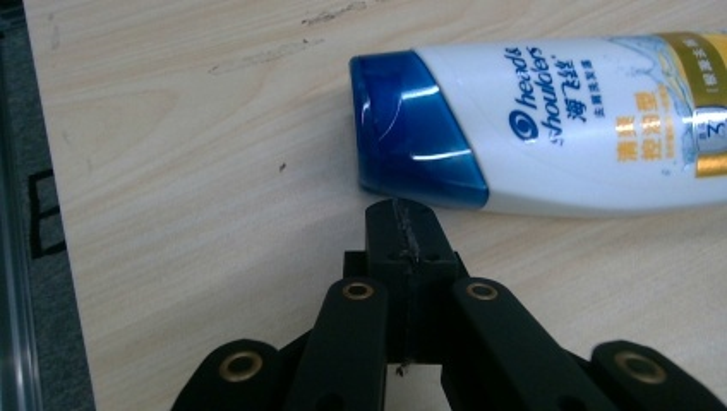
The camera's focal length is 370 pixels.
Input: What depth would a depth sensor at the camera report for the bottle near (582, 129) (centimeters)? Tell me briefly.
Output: Depth: 10.7 centimeters.
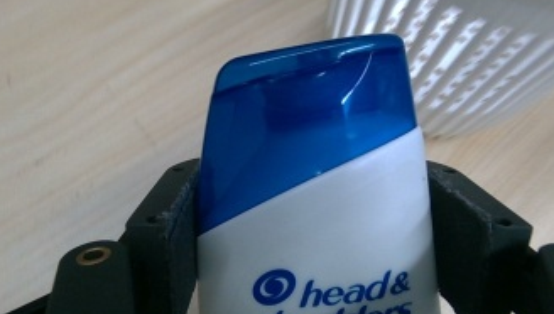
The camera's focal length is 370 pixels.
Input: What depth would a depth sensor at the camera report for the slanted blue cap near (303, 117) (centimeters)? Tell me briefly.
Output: Depth: 7.4 centimeters.
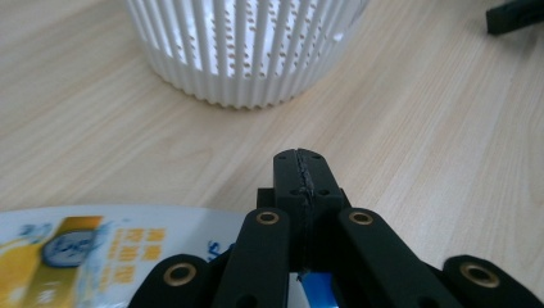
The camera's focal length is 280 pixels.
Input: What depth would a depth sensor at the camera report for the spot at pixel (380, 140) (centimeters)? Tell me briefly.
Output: Depth: 17.0 centimeters.
